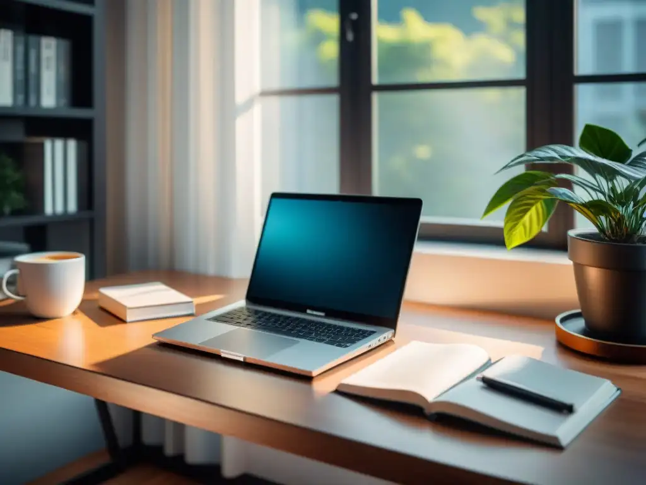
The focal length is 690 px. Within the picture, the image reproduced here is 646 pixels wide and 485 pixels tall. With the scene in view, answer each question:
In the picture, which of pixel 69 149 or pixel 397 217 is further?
pixel 69 149

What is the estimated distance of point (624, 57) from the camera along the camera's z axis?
5.23ft

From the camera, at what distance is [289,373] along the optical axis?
1.06m

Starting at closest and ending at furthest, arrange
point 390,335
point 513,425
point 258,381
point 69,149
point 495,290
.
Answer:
1. point 513,425
2. point 258,381
3. point 390,335
4. point 495,290
5. point 69,149

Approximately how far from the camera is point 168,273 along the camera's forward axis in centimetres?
190

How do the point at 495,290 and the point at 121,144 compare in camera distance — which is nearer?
the point at 495,290

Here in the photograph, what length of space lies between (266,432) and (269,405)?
4cm

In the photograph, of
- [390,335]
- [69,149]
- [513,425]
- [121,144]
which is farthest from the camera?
[121,144]

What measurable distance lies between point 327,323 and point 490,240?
2.08 ft

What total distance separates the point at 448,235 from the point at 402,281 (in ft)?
1.90

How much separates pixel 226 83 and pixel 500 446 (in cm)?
131

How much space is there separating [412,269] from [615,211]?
1.93ft

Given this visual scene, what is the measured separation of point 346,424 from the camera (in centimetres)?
88

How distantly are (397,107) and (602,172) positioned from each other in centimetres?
88

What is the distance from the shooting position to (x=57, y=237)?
198 centimetres

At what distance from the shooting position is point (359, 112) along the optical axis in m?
1.87

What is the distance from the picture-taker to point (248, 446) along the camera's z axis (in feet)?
6.44

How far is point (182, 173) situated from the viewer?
6.37 ft

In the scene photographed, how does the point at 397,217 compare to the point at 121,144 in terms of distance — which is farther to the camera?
the point at 121,144

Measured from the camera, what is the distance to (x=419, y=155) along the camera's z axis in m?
1.93

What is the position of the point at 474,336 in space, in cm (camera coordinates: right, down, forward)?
(29, 18, 129)

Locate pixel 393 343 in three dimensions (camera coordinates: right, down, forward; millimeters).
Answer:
(127, 181, 1229)

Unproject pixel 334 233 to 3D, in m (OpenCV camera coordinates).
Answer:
(0.02, -0.02, 1.38)
